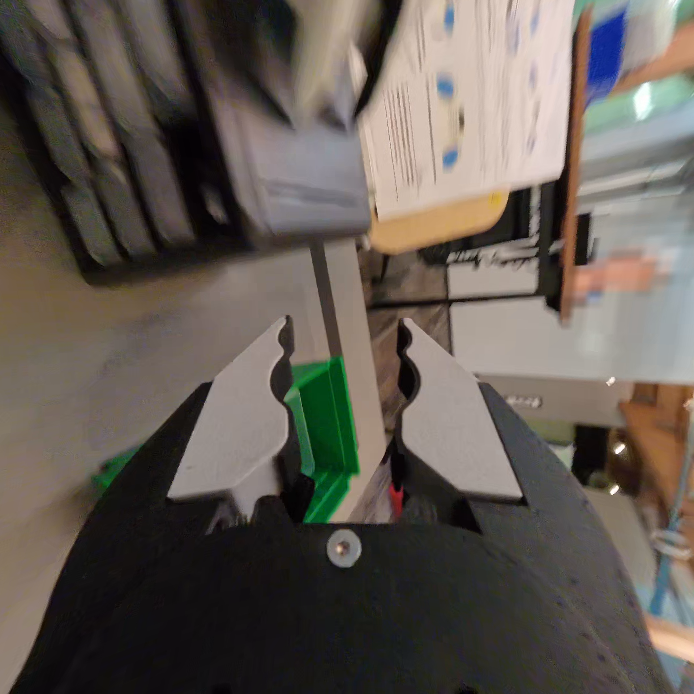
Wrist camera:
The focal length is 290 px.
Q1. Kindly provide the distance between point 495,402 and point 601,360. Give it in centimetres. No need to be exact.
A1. about 507 cm

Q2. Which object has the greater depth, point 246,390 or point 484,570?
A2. point 246,390

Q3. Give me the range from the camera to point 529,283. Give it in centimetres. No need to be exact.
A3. about 384 cm

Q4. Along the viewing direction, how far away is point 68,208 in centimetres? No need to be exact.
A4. about 23 cm

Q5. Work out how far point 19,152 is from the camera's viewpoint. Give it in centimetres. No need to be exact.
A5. about 23 cm

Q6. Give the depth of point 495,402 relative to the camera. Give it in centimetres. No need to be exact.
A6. about 8 cm

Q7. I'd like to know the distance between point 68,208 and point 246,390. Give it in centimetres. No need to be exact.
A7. about 27 cm

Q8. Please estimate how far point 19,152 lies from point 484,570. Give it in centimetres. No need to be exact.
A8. about 38 cm

